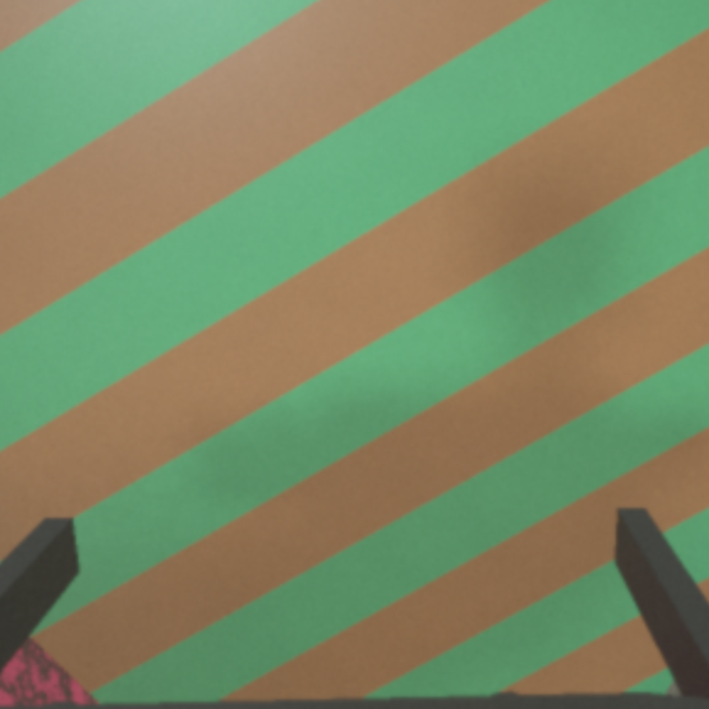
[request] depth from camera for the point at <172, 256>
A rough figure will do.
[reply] 8 in
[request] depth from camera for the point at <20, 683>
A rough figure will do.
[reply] 23 in
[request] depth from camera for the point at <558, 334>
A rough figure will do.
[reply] 9 in
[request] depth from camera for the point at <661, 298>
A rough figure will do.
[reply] 9 in
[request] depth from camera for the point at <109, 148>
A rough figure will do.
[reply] 8 in
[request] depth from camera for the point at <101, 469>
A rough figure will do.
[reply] 9 in
